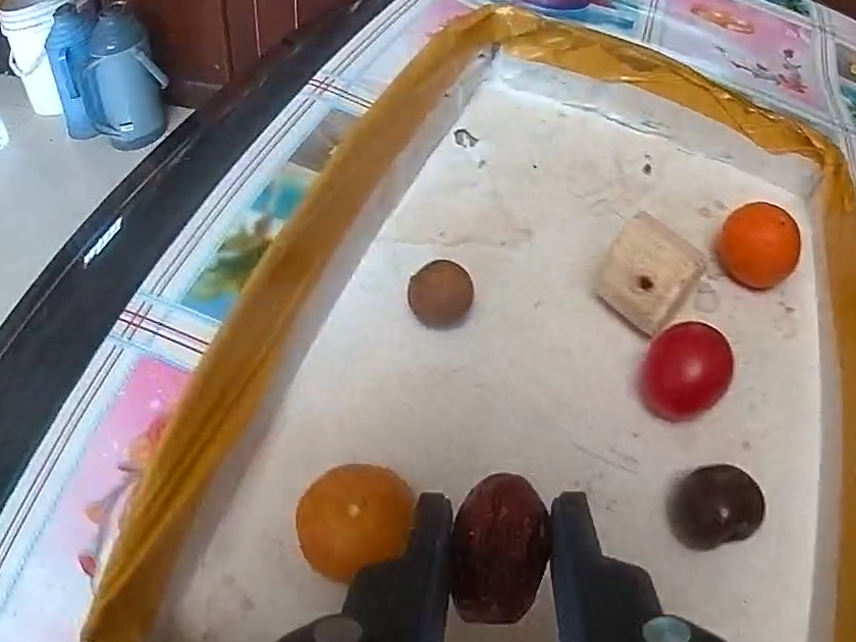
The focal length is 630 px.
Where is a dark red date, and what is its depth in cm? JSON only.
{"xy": [500, 562], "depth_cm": 10.9}
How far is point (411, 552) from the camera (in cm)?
9.8
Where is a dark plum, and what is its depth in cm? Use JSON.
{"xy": [714, 507], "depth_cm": 16.6}
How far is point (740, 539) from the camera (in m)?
0.173
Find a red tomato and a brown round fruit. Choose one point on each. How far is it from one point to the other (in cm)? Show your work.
Red tomato: at (687, 370), depth ≈ 18.7 cm
Brown round fruit: at (439, 293), depth ≈ 19.7 cm
Difference in the image plane ≈ 8.0 cm
Depth difference = 19.7 − 18.7 = 1.0 cm
Total distance = √(difference in the image plane² + depth difference²) = √(8.0² + 1.0²) = 8.1 cm
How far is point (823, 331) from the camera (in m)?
0.231
